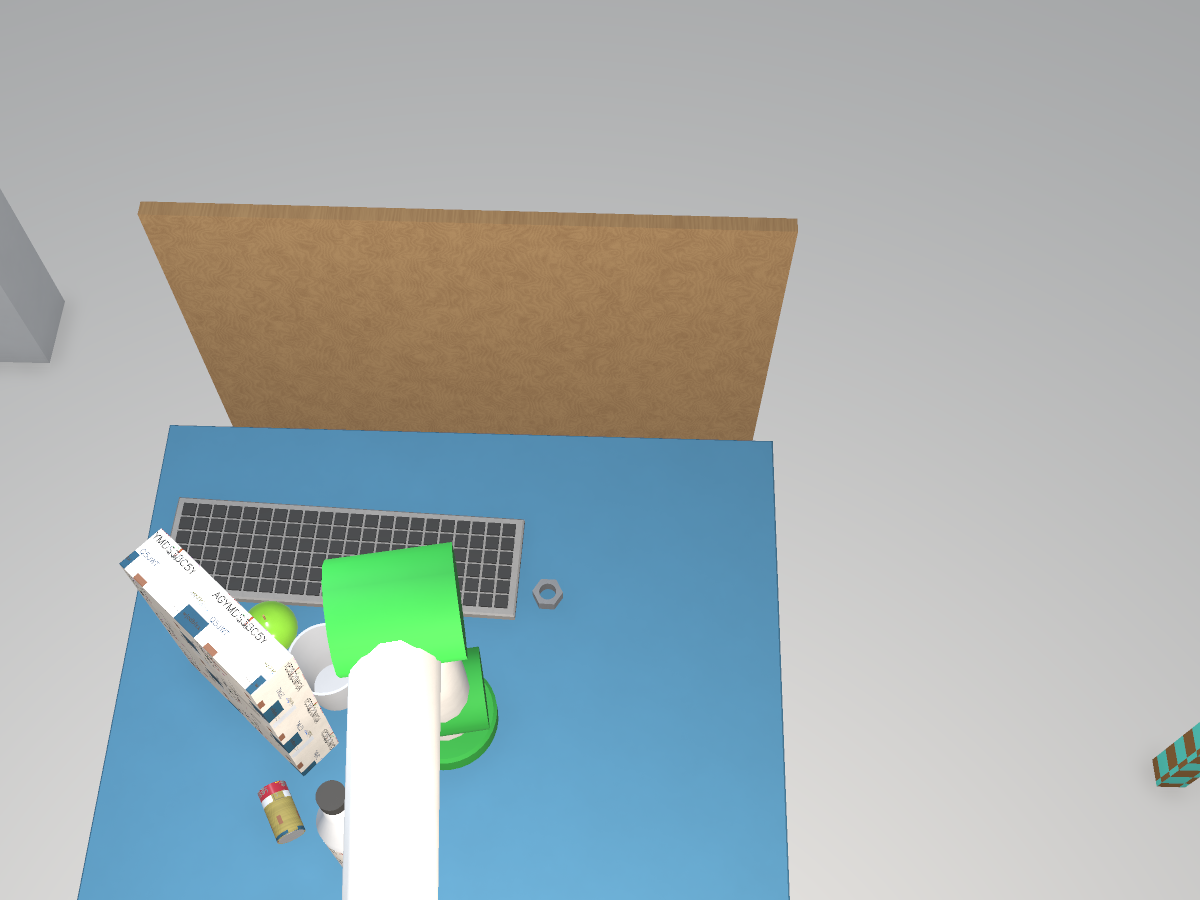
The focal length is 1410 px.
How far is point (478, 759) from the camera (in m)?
1.621
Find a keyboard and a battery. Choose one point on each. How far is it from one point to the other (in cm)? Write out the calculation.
Keyboard: pixel (308, 535), depth ≈ 173.5 cm
Battery: pixel (281, 812), depth ≈ 155.8 cm
Offset across the image ≈ 29.5 cm
Depth offset = 173.5 - 155.8 = 17.7 cm
Distance = √(offset across the image² + depth offset²) = √(29.5² + 17.7²) = 34.4 cm
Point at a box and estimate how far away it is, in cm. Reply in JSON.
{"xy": [232, 650], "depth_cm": 137.4}
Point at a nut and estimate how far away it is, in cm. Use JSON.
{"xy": [544, 586], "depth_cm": 171.3}
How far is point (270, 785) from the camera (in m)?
1.572
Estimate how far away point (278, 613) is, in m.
1.645
